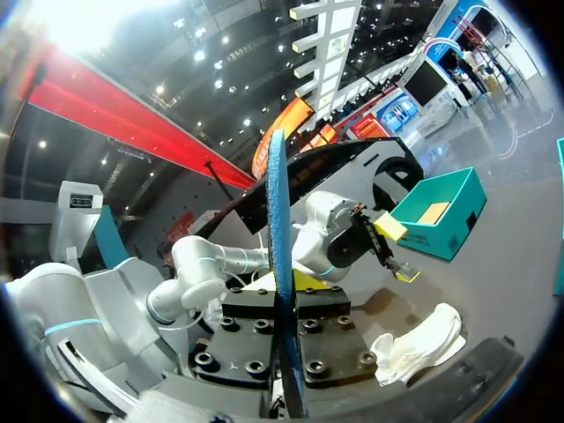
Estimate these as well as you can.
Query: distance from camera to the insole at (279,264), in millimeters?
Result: Close to 86 mm.
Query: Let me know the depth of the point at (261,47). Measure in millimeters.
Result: About 4479 mm.
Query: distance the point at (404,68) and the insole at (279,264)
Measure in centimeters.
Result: roughly 1110.4 cm
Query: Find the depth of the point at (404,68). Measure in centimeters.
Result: 626.5 cm.
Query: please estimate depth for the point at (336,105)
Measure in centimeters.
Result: That's 746.9 cm.
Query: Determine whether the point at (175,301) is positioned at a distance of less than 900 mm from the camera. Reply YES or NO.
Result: YES
